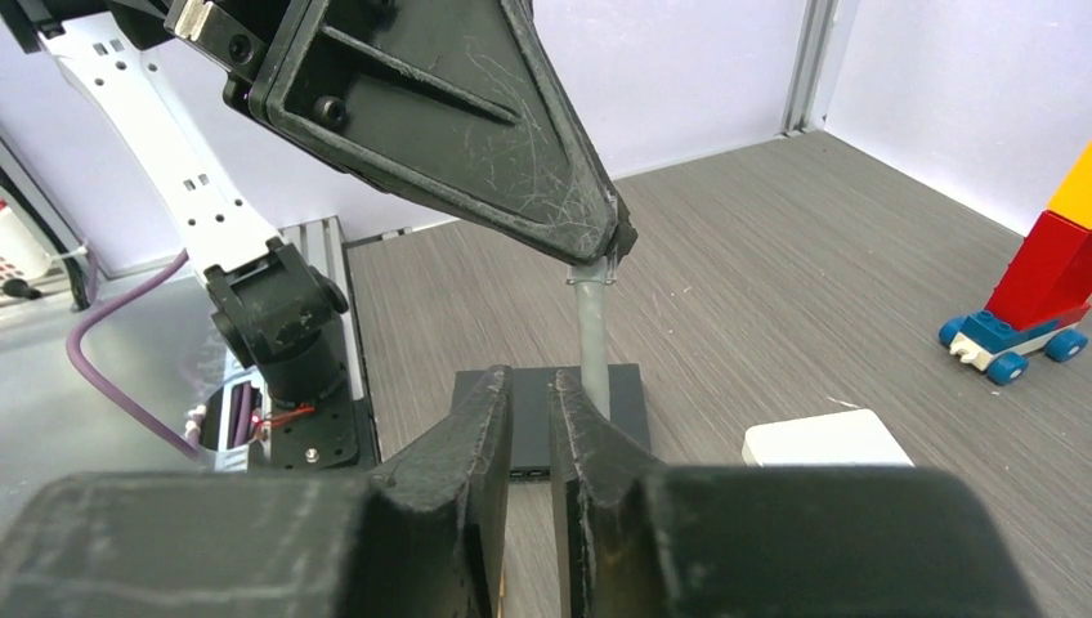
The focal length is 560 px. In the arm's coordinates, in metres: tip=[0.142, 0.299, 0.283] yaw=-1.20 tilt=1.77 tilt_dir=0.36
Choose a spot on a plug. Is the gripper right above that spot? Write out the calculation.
Plug: at (595, 271)
Spot straight below the gripper: (528, 383)
Offset right in the picture ≈ 0.018 m
Offset up in the picture ≈ -0.001 m
Picture right, in the arm's axes = (cos(yaw), sin(yaw)) = (cos(-1.20), sin(-1.20)) = (0.362, -0.932)
Picture up, in the arm's axes = (-sin(yaw), cos(yaw)) = (0.932, 0.362)
Move = offset right · picture right + offset up · picture up = 0.018 · (0.362, -0.932) + (-0.001) · (0.932, 0.362) = (0.006, -0.017) m
Target = tip + move = (0.142, 0.299) + (0.006, -0.017) = (0.148, 0.282) m
Distance to move = √(0.006² + (-0.017)²) = 0.018 m
Lined up (within 0.02 m)? 0.018 < 0.02, so yes
